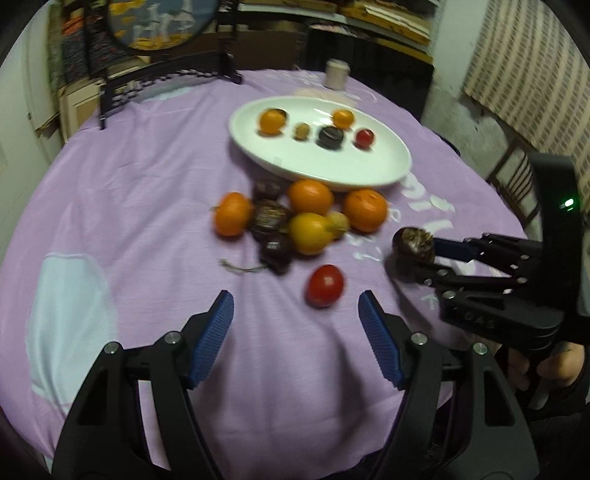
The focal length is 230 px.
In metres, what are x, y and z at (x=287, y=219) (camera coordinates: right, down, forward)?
(-0.006, -0.013, 0.191)

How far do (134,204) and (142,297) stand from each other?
0.111m

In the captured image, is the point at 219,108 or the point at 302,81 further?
the point at 302,81

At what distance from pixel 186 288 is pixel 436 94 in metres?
1.900

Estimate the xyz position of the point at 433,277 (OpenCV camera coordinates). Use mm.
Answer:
(98, 30, 137)

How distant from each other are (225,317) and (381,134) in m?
0.356

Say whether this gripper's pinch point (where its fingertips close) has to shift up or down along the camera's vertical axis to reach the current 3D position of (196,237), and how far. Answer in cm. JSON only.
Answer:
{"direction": "up", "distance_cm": 3.2}

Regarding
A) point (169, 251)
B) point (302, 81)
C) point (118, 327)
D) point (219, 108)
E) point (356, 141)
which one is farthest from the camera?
point (302, 81)

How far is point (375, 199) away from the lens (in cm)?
20.7

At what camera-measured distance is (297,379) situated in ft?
0.414

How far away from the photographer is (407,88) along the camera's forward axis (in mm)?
1168

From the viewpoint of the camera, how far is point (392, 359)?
6.9 centimetres

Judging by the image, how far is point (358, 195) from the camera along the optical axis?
0.681 feet

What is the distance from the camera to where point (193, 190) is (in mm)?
221

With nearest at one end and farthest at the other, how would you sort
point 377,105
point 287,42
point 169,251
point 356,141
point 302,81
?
point 169,251
point 356,141
point 377,105
point 302,81
point 287,42

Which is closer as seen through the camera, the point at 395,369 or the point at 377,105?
the point at 395,369

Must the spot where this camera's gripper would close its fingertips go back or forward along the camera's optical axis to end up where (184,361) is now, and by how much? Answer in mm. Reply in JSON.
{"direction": "back", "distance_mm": 67}

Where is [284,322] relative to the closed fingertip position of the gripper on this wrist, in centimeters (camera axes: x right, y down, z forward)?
(-0.7, 2.8, 2.2)

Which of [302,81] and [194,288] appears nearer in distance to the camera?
[194,288]

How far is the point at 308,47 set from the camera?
35.44 inches

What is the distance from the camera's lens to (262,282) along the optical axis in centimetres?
17.1

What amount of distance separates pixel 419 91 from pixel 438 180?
4.674 feet

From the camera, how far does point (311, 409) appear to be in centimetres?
11.2

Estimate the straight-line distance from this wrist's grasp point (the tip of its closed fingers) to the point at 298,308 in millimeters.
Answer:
37

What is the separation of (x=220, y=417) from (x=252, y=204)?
0.176 m

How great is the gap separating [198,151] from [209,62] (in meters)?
0.418

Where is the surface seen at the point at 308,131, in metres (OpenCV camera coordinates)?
(0.020, -0.144, 0.295)
